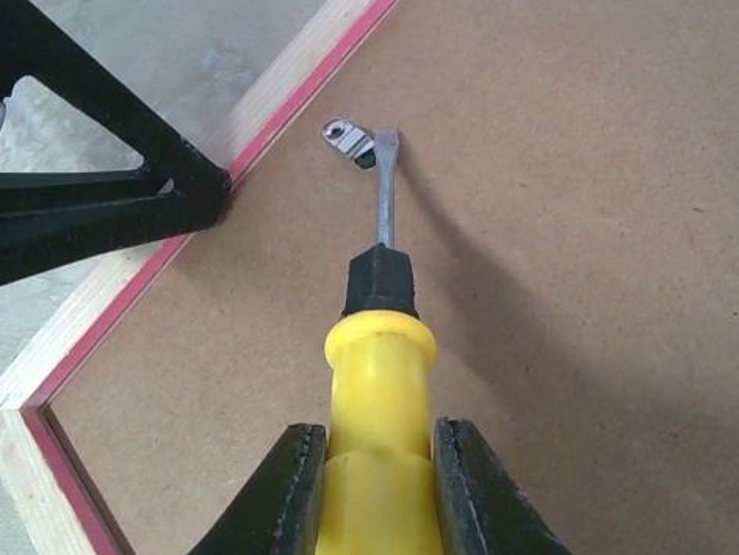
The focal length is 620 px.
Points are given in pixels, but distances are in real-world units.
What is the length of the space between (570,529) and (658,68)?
0.102 metres

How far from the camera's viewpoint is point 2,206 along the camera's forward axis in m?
0.152

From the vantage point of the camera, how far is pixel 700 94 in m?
0.133

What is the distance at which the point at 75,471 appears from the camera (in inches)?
6.69

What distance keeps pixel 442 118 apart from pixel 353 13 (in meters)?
0.052

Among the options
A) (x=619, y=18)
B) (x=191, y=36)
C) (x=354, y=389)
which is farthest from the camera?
(x=191, y=36)

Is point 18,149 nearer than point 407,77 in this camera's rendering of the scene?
No

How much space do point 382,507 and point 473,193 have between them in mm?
87

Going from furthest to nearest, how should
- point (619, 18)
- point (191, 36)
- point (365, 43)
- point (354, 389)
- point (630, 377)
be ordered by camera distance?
point (191, 36), point (365, 43), point (619, 18), point (630, 377), point (354, 389)

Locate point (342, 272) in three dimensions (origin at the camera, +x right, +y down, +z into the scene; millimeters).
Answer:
(-7, -1, 152)

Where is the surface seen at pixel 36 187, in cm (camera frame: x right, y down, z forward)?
(-8.5, -2.3, 15.5)

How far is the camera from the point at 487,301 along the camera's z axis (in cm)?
13.8

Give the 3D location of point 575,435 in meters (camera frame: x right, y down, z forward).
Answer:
(0.041, 0.031, 0.123)

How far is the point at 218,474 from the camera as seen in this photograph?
0.151 metres

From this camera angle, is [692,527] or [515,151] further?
[515,151]

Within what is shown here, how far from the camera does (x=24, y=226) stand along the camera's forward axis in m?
0.131

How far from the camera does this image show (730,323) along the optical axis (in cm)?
11.8

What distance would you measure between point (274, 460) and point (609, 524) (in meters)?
0.072

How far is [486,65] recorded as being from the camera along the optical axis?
156 mm

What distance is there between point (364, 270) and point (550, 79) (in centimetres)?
7.5

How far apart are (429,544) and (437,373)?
0.201 ft

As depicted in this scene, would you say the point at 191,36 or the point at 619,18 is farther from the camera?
the point at 191,36

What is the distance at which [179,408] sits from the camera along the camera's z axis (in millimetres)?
161
